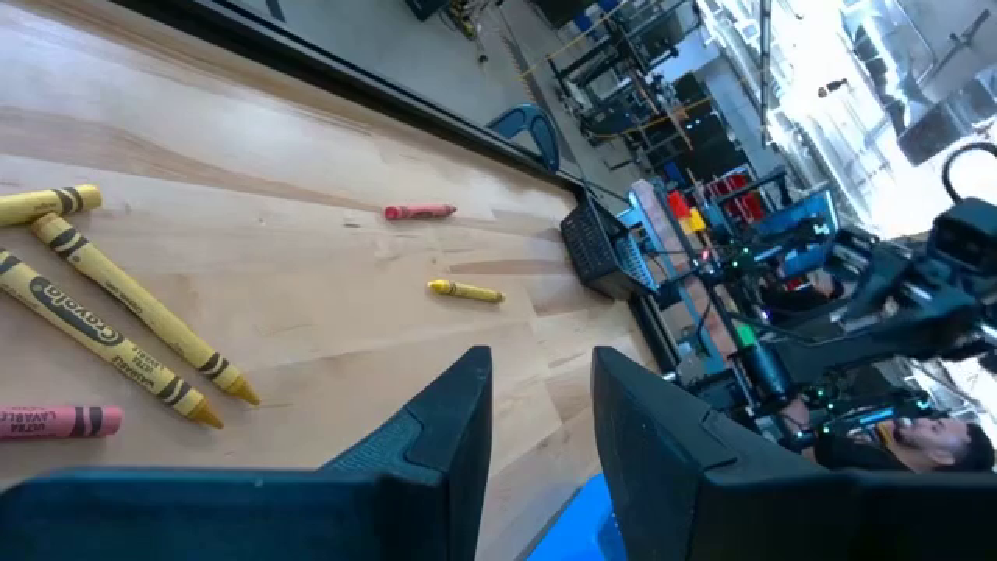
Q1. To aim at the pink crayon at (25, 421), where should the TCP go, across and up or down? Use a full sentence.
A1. Depth aside, aligning with the pink crayon at (25, 421) needs a move of 140 mm left and 26 mm down.

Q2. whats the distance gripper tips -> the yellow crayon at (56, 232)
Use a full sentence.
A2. The distance separating the yellow crayon at (56, 232) from the fingertips is 170 mm.

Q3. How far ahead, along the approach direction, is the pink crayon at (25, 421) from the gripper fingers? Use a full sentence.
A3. Only counting the approach direction, the pink crayon at (25, 421) is forward of the fingertip plane by 18 mm.

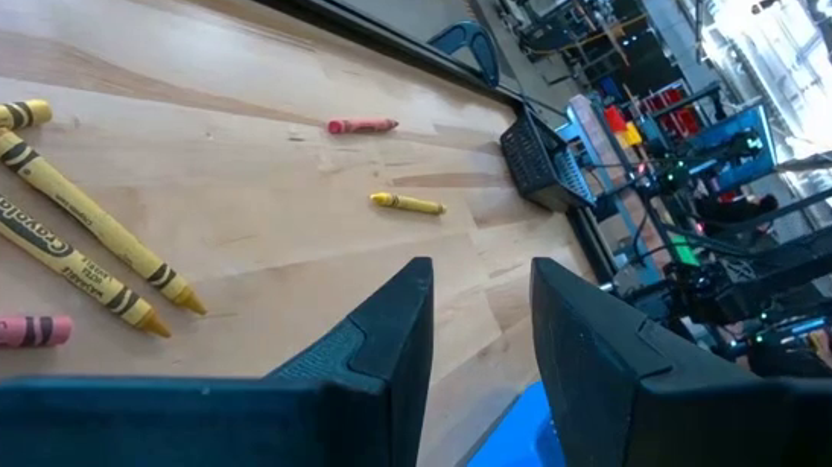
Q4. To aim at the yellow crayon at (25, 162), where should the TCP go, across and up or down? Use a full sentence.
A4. Depth aside, aligning with the yellow crayon at (25, 162) needs a move of 153 mm left and 10 mm up.

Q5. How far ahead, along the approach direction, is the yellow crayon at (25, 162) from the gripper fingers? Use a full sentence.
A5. Only counting the approach direction, the yellow crayon at (25, 162) is forward of the fingertip plane by 63 mm.

